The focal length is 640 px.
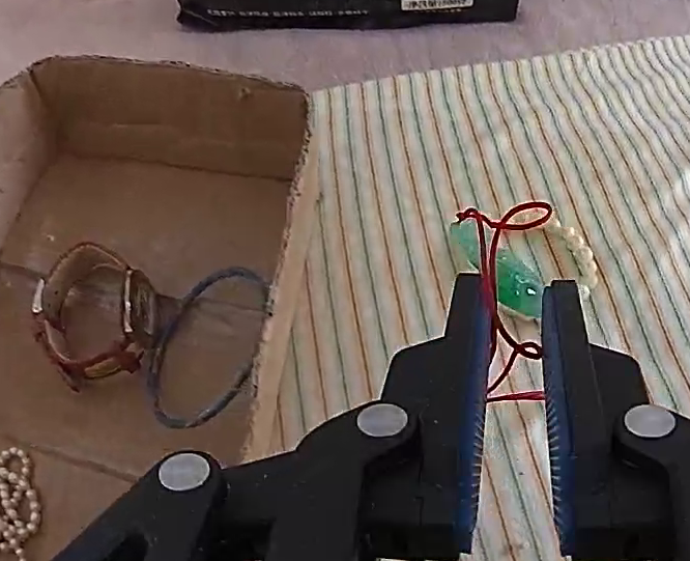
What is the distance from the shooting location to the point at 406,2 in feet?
1.226

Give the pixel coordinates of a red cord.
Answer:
(505, 363)

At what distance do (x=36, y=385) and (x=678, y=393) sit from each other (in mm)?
277

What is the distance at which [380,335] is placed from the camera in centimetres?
27.1

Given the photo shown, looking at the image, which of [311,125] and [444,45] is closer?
[311,125]

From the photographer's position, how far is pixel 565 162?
12.40 inches

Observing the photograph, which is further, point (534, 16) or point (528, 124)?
point (534, 16)

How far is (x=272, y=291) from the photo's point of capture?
0.215 m

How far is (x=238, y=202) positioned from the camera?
311 mm

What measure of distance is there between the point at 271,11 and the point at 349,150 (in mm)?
128

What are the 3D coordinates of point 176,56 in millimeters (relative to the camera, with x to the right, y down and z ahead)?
(-113, -135, 384)

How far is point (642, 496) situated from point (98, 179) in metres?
0.309

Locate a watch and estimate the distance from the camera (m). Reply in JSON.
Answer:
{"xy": [95, 316], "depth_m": 0.278}

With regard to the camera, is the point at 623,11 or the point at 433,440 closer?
the point at 433,440

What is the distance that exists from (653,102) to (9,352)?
14.84 inches

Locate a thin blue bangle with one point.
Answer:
(209, 347)

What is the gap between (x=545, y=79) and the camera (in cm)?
35.3

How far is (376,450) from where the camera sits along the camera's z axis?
8.0 cm

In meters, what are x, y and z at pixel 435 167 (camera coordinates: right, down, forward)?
(0.046, -0.058, 0.320)

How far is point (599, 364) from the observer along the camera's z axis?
0.306 ft
